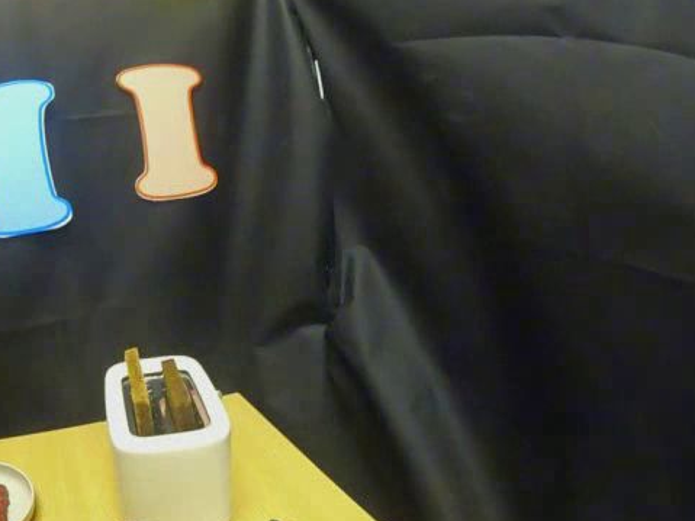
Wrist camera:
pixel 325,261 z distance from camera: 103 centimeters
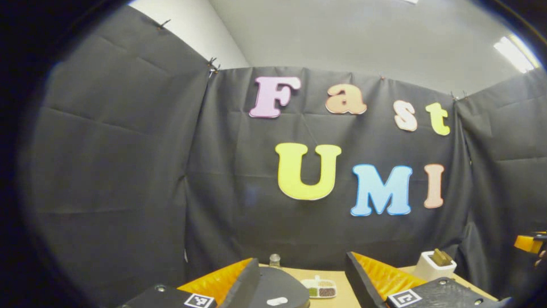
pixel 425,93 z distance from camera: 95 centimeters
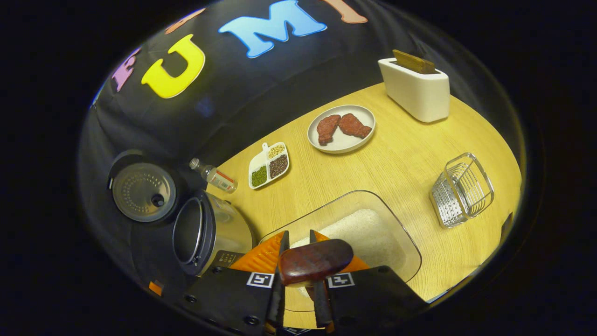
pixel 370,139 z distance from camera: 36 centimeters
